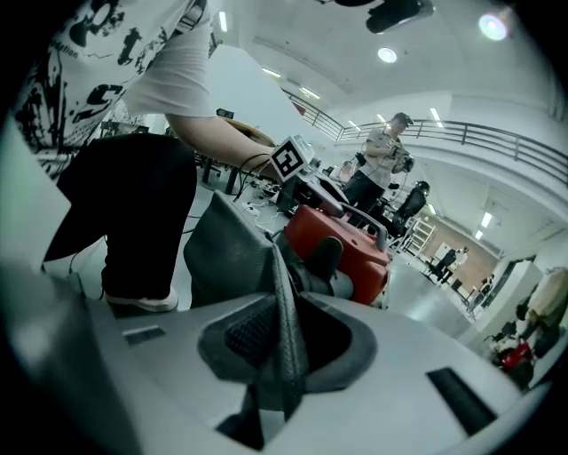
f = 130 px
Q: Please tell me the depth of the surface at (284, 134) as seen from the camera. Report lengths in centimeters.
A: Approx. 368 centimeters
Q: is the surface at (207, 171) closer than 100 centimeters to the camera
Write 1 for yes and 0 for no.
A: 0
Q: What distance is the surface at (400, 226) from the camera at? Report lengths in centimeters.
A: Approx. 152 centimeters
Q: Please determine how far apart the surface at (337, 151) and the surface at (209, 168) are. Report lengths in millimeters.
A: Approx. 5912 millimeters
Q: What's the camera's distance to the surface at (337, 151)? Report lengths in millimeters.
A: Approx. 5582 millimeters
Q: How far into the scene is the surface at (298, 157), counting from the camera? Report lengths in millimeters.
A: Approx. 233 millimeters
